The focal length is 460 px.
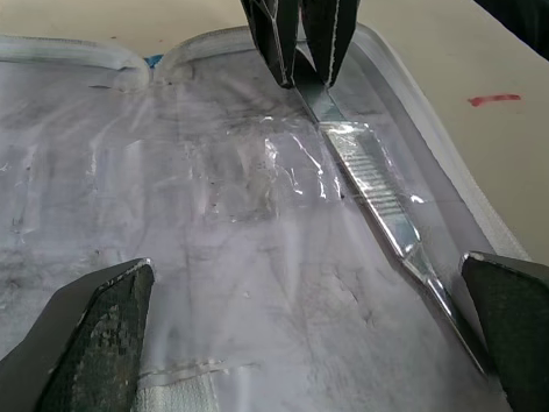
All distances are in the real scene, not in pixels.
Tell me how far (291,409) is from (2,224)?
0.079m

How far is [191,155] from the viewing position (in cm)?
12.7

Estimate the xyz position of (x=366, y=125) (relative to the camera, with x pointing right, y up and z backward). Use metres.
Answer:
(0.028, 0.024, -0.140)

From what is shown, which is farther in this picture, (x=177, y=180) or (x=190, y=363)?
(x=177, y=180)

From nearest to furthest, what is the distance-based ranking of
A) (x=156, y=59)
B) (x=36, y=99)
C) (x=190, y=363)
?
1. (x=190, y=363)
2. (x=36, y=99)
3. (x=156, y=59)

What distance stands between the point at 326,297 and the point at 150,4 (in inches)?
7.31

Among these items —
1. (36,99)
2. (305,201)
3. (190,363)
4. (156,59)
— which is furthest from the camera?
(156,59)

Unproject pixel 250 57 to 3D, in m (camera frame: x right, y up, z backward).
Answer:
(-0.009, 0.053, -0.166)

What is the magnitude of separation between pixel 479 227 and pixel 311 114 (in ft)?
0.191

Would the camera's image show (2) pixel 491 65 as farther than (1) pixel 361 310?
Yes

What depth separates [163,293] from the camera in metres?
0.098

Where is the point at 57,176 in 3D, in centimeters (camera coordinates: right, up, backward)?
(-5.7, 0.8, -11.9)

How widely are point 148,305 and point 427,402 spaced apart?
2.24 inches

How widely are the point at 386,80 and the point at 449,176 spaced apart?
0.165ft

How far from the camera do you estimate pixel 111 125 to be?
0.136 metres

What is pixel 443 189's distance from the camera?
0.122m

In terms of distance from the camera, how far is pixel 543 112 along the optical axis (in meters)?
0.160

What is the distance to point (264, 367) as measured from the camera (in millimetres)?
87

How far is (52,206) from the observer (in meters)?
0.112

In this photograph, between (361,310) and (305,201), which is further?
(305,201)

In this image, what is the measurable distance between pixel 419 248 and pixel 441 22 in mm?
147

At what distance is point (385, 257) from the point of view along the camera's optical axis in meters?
0.105

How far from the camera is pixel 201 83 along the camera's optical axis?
0.157 metres
